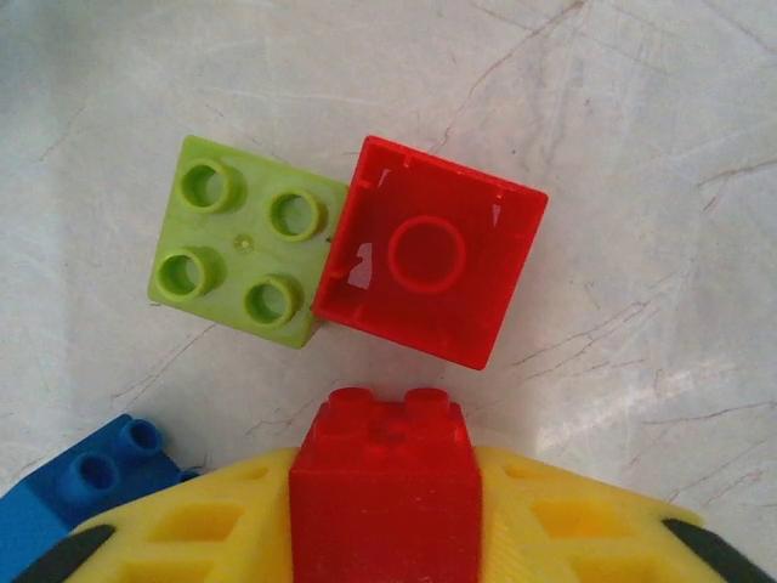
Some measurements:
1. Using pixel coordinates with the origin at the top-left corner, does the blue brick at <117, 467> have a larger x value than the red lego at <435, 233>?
no
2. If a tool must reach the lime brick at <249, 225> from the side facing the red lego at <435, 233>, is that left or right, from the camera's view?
right
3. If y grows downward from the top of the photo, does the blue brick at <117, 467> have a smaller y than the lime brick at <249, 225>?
no
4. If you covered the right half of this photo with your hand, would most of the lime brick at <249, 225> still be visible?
yes
